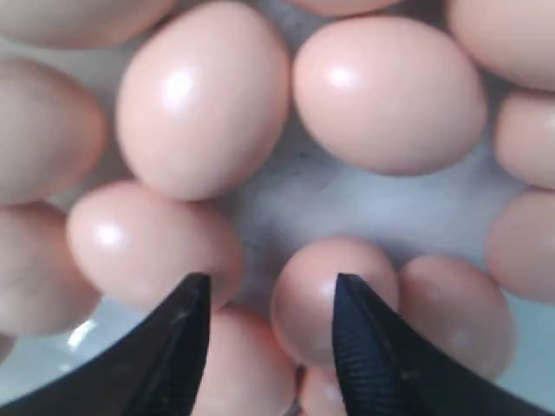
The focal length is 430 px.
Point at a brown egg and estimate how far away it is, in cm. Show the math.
Position in the image: (390, 94)
Edges: (295, 95), (483, 95)
Size in the image = 483 - 295 = 188 px
Actual size: about 4.6 cm
Depth = focal length * actual size / size in the image = 430 * 4.6 / 188 = 10.5 cm
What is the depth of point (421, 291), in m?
0.144
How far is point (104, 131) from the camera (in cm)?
12.1
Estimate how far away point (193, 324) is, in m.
0.097
